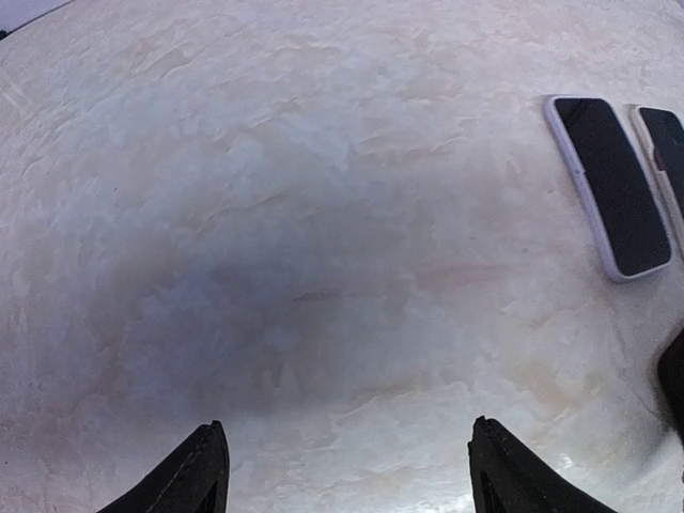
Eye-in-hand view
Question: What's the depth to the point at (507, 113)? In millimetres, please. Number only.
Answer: 254

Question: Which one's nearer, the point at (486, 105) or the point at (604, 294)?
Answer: point at (604, 294)

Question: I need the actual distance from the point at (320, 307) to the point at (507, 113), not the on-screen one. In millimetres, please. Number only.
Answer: 198

